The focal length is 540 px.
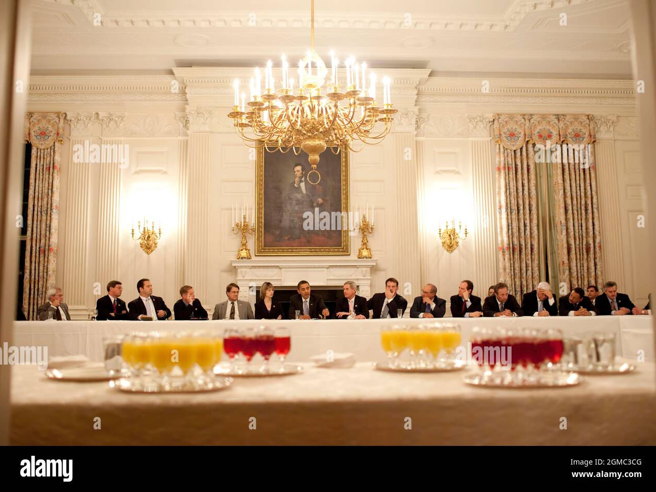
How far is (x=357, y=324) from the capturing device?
465cm

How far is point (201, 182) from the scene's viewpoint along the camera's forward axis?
28.7 feet

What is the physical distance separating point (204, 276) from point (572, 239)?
20.1ft

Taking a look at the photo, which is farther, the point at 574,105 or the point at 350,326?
the point at 574,105

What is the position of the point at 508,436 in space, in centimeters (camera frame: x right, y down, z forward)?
(43, 45, 127)

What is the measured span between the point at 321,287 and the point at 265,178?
6.53 feet

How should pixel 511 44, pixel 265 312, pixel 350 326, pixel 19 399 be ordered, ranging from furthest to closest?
1. pixel 511 44
2. pixel 265 312
3. pixel 350 326
4. pixel 19 399

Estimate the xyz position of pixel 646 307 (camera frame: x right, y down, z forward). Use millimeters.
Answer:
(5109, 993, 8637)

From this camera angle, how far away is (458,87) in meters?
9.20

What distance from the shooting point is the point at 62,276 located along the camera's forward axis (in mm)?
8749

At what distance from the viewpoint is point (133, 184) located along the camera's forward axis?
29.4 ft

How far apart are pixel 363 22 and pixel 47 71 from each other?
17.4ft

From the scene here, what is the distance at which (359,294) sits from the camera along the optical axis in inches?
337

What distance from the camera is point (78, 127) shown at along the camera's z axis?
355 inches

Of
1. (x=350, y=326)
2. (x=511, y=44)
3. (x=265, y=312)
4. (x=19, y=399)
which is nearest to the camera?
(x=19, y=399)

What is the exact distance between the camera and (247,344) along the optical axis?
167cm

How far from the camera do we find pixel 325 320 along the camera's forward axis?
15.7 feet

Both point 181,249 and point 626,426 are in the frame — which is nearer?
point 626,426

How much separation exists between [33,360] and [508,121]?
7945mm

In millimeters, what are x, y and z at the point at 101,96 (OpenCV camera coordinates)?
(-3796, -2500, 9059)

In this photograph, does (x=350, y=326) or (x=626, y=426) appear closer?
(x=626, y=426)

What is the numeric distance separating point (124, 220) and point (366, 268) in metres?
4.04

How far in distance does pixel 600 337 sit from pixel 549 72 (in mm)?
8781
